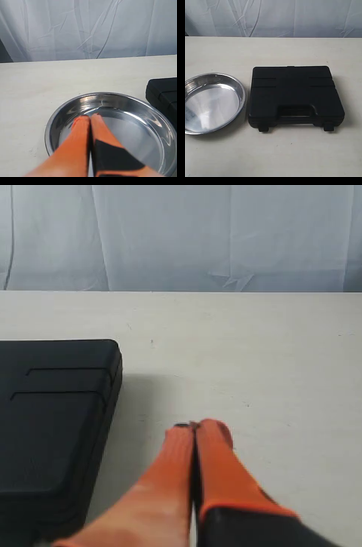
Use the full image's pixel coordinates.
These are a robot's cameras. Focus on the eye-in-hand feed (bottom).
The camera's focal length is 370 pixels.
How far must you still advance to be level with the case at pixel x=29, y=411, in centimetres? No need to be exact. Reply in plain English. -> Approx. 18 centimeters.
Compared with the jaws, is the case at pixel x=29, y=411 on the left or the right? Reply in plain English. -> Hmm, left.
